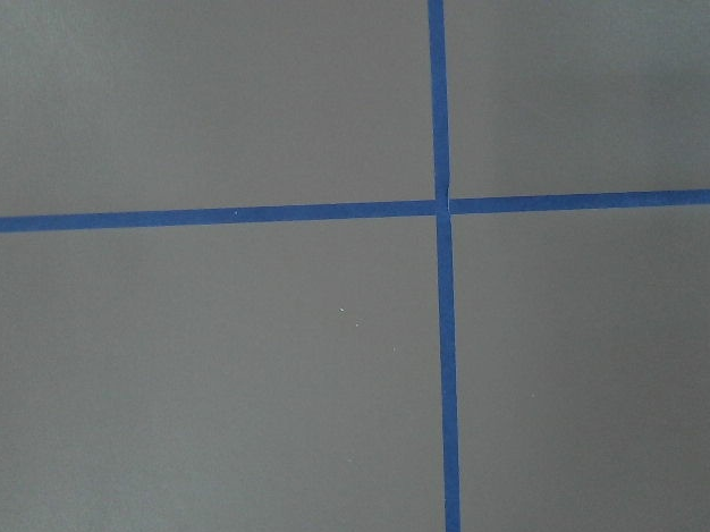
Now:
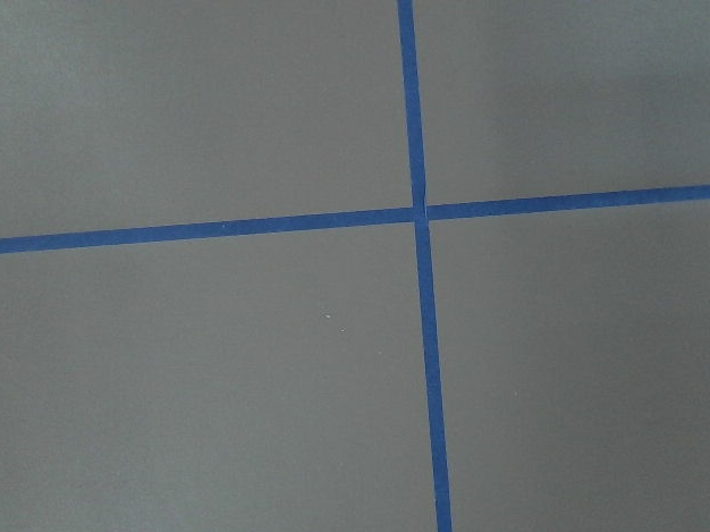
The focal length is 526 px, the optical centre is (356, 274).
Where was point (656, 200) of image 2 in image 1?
[686, 201]
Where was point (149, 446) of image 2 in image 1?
[153, 437]
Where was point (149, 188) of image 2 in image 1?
[158, 170]
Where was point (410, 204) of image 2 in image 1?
[432, 197]
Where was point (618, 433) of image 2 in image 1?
[634, 439]
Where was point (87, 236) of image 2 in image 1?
[93, 218]
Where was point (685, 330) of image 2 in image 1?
[708, 337]
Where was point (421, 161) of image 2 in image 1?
[445, 152]
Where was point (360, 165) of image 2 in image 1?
[381, 153]
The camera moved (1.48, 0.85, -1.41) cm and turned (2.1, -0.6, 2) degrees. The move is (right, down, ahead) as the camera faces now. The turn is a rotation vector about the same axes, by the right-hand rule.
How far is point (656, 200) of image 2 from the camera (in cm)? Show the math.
In image 1: (686, 201)
Lens distortion: small
Without the rotation = (686, 201) rotated by (-2.1, 0.6, -2) degrees = (690, 209)
Shift in x = 690 - 656 = 34 px
Pixels from centre = 690 - 356 = 334 px
Depth = (focal length × move right - pixels from centre × move ahead) / shift = (526 × 1.48 - 334 × (-1.41)) / 34 = (778.48 - (-470.94)) / 34 = 1249.42 / 34 = 36.7 cm
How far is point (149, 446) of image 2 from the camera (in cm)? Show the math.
In image 1: (153, 437)
Lens distortion: small
Without the rotation = (153, 437) rotated by (-2.1, 0.6, -2) degrees = (163, 465)
Shift in y = 465 - 446 = 19 px
Pixels from centre = 465 - 274 = 191 px
Depth = (focal length × move down - pixels from centre × move ahead) / shift = (526 × 0.85 - 191 × (-1.41)) / 19 = (447.1 - (-269.31)) / 19 = 716.41 / 19 = 37.7 cm
